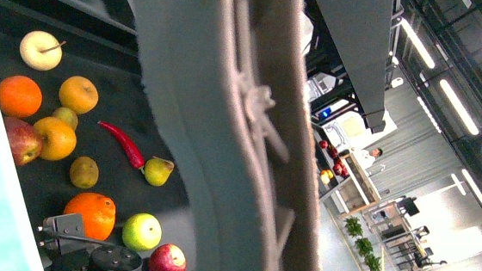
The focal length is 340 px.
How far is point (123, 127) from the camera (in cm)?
91.1
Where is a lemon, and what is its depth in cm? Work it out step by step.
Location: (84, 171)
Edges: (70, 172), (98, 172)
Size in the image = 98 - 70 = 28 px
Physical size ≈ 5.4 cm
Distance = focal length × physical size / size in the image = 340 × 5.4 / 28 = 65.6 cm
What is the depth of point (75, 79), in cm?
74.7
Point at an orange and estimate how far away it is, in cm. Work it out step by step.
Location: (96, 207)
Edges: (76, 195), (111, 230)
Size in the image = √((111 - 76)² + (230 - 195)²) = 49 px
Physical size ≈ 9.0 cm
Distance = focal length × physical size / size in the image = 340 × 9.0 / 49 = 62.4 cm
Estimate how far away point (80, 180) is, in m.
0.681
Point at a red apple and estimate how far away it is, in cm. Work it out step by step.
Location: (167, 260)
Edges: (148, 268), (185, 259)
Size in the image = √((185 - 148)² + (268 - 259)²) = 38 px
Physical size ≈ 8.2 cm
Distance = focal length × physical size / size in the image = 340 × 8.2 / 38 = 73.4 cm
